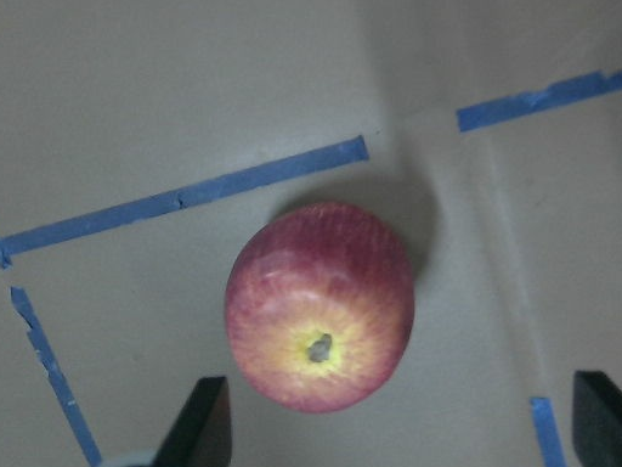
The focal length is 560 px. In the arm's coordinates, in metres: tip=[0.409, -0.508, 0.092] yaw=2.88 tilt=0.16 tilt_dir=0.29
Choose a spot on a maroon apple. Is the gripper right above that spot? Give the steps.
Maroon apple: pixel (320, 287)
Where the gripper would land: (406, 315)
Gap right in the picture ~ -0.030 m
Gap up in the picture ~ 0.015 m
Picture right, in the arm's axes = (cos(yaw), sin(yaw)) = (cos(2.88), sin(2.88)) = (-0.966, 0.259)
Picture up, in the arm's axes = (-sin(yaw), cos(yaw)) = (-0.259, -0.966)
Move = gap right * picture right + gap up * picture up = -0.030 * (-0.966, 0.259) + 0.015 * (-0.259, -0.966) = (0.025, -0.022) m
Goal = tip + move = (0.409, -0.508) + (0.025, -0.022) = (0.434, -0.530) m
Length of the move = sqrt(0.025**2 + (-0.022)**2) = 0.033 m
Lined up (within 0.02 m)? 0.033 >= 0.02, so no
